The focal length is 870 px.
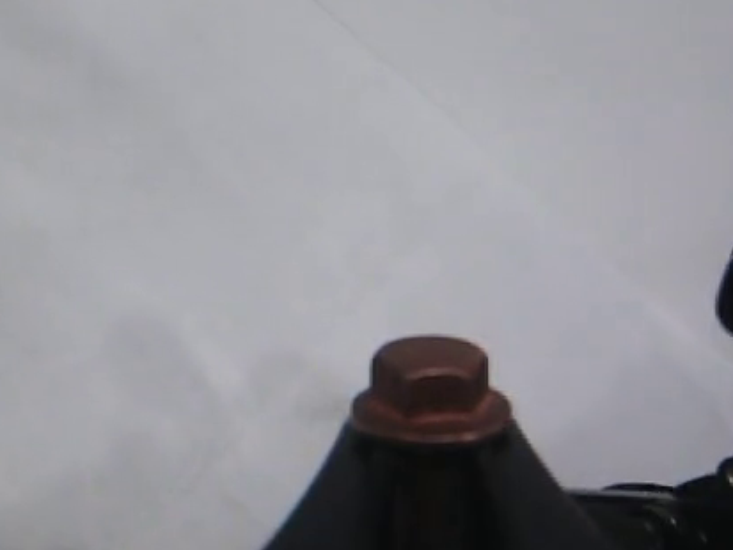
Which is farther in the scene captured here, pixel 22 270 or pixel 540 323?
pixel 540 323

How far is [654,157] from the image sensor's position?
0.576 metres

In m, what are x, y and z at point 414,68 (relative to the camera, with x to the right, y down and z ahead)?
(0.034, -0.149, 0.624)

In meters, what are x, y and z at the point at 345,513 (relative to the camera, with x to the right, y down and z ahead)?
(-0.002, 0.024, 0.090)

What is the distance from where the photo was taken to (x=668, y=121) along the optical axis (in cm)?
55.7

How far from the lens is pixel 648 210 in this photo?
0.601 m

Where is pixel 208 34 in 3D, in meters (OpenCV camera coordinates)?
(-0.101, -0.154, 0.562)

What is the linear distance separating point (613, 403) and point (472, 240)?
140mm

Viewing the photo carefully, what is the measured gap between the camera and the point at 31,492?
0.338 meters

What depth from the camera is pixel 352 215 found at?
0.533 meters

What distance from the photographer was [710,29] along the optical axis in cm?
51.3

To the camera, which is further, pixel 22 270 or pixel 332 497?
pixel 22 270

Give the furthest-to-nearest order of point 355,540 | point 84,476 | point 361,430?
1. point 84,476
2. point 361,430
3. point 355,540

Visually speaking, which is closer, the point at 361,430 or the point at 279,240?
the point at 361,430

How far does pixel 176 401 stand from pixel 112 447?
3.7 cm

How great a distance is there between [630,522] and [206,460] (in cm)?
25.5

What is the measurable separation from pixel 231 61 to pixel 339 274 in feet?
0.543

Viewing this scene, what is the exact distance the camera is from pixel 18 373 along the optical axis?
36.2 cm

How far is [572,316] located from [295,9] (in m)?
0.298

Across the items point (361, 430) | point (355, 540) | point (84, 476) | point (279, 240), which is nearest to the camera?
point (355, 540)

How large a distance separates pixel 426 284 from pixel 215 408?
177mm

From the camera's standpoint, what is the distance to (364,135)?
1.938 feet

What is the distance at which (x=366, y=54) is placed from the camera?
0.651m
